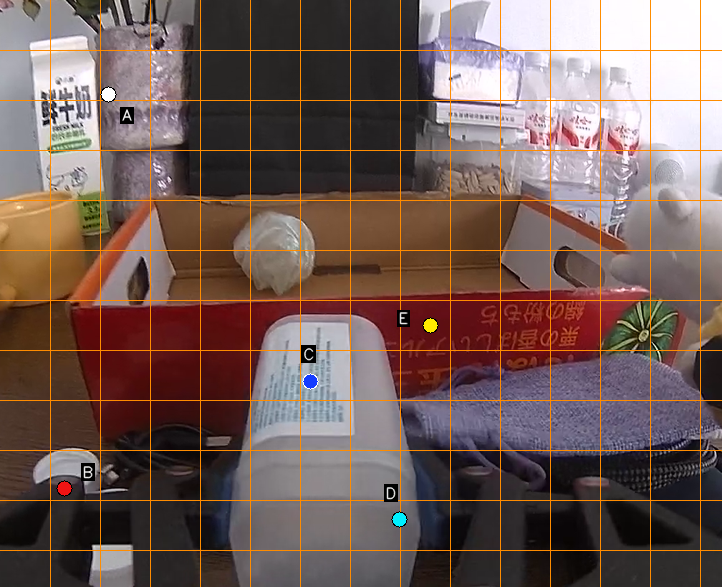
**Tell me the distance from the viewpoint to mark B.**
Roughly 0.084 meters

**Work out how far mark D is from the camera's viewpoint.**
Roughly 0.097 meters

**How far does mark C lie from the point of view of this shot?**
Roughly 0.127 meters

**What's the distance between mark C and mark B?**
Roughly 0.063 meters

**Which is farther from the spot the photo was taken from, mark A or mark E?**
Mark A

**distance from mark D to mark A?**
Roughly 0.587 meters

